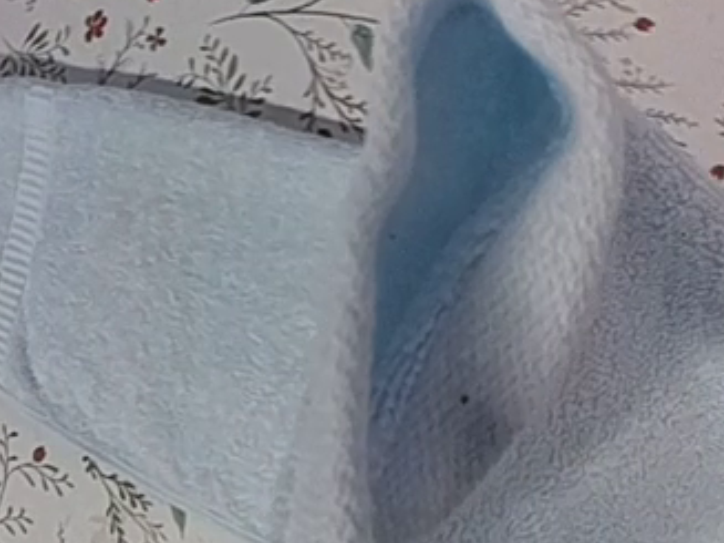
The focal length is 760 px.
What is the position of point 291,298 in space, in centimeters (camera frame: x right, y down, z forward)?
(-2.9, 1.1, 30.9)

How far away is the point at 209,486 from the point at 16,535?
14.8cm

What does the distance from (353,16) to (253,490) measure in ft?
0.670

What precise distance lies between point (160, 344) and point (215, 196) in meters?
0.071

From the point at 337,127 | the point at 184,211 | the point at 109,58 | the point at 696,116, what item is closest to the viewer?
the point at 696,116

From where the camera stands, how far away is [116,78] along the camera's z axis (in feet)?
1.161

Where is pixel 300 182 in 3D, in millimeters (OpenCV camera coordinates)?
(-25, -36, 306)

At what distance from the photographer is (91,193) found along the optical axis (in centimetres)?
34.4

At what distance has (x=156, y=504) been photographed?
33.7 centimetres

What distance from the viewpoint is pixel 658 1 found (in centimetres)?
25.3

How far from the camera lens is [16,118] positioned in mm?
360

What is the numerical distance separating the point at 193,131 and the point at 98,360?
117mm

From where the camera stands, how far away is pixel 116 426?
33.8 cm

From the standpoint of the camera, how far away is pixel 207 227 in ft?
1.055

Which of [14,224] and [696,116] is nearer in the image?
[696,116]

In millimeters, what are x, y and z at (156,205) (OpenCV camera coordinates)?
(-93, -30, 331)

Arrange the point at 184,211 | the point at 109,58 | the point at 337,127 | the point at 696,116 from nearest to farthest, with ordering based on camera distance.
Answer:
the point at 696,116
the point at 337,127
the point at 184,211
the point at 109,58

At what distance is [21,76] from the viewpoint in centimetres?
38.4

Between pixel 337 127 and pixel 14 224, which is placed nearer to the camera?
pixel 337 127

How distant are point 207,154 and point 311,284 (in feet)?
0.243

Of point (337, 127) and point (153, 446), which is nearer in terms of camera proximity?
point (337, 127)

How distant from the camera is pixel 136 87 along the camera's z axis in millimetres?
348

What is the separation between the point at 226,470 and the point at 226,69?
177mm
